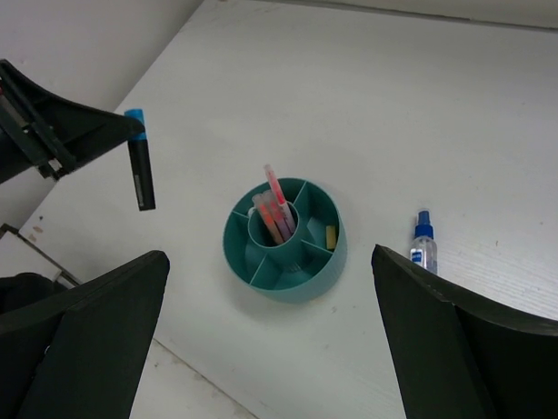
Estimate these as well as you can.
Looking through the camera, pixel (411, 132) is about 55 cm away.
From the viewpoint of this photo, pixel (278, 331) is 47 cm away.
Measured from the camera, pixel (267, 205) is 42 cm away.
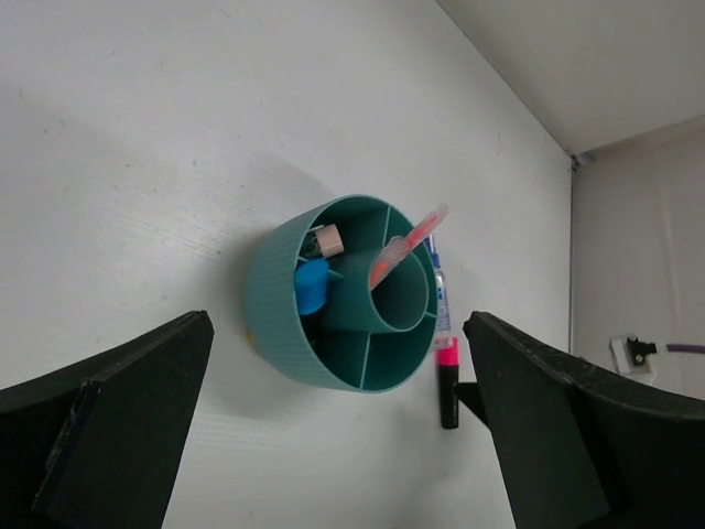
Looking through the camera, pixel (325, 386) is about 31 cm away.
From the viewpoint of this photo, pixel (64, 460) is 7 cm away.
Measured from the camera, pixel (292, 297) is 28 cm away.
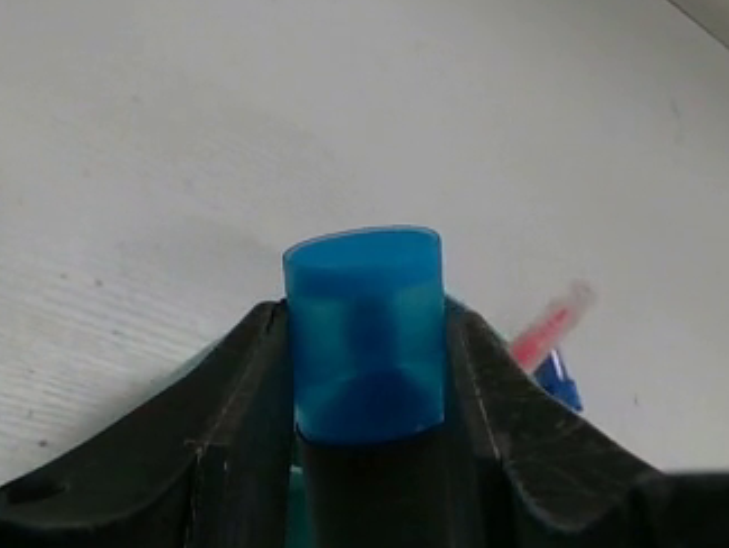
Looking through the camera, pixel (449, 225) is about 46 cm away.
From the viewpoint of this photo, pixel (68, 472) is 8 cm away.
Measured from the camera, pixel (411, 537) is 15 cm away.
